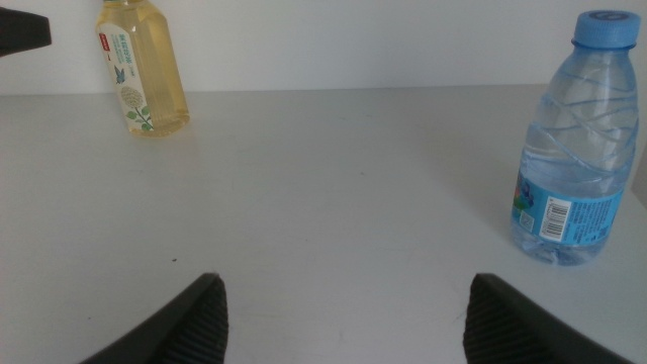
| wrist-cam fingertip alignment to the blue cap | 0.146 m right, then 0.062 m up |
| left-right and up-down from the tool axis to the bottle located at (131,21) | 0.202 m left, then 0.061 m up |
| depth to the bottle located at (131,21) | 0.463 m |
| fingertips to the blue cap along approach axis | 0.160 m |
